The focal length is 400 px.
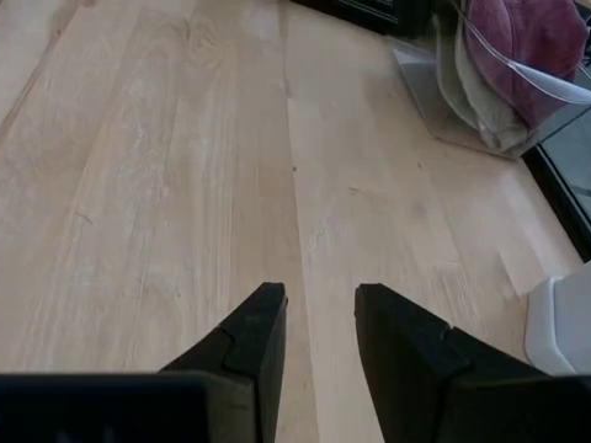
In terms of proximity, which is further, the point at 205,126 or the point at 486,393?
the point at 205,126

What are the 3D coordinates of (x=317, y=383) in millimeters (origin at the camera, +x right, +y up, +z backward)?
(12, -88, -216)

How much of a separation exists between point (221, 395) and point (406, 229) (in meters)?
0.302

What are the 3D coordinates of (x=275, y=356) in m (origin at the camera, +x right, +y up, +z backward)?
(-0.004, -0.026, -0.076)

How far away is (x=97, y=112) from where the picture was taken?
27.2 cm

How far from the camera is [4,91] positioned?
251 mm

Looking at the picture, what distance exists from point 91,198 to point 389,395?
21.0 cm

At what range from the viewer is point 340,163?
0.343 m

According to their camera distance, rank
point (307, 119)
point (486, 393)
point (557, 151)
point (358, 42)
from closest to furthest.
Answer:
point (486, 393) → point (307, 119) → point (358, 42) → point (557, 151)

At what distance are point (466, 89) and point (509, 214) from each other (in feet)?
0.439

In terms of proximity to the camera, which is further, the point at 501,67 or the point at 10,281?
the point at 501,67

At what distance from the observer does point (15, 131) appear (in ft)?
0.777

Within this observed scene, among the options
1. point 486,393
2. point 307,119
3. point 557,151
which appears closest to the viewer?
point 486,393

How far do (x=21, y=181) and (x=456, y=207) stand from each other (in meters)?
0.338

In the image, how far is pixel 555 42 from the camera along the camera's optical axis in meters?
0.402

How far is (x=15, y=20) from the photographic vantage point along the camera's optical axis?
295 millimetres

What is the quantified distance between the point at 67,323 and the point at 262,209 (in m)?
0.138

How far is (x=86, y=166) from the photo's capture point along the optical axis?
9.49 inches

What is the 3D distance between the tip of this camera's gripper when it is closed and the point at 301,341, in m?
0.128

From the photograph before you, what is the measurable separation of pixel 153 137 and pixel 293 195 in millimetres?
108

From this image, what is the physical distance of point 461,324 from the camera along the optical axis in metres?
0.283

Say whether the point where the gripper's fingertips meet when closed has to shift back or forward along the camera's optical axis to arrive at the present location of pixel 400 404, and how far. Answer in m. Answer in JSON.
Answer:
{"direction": "back", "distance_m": 0.034}

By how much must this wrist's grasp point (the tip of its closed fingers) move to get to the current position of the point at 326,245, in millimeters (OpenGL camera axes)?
(15, 3, -170)

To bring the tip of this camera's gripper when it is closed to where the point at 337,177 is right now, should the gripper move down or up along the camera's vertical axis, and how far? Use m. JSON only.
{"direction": "up", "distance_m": 0.055}

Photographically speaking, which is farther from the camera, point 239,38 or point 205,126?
point 239,38

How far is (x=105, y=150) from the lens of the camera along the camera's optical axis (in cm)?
25.5

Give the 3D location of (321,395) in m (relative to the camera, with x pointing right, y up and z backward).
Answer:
(0.014, -0.093, -0.212)
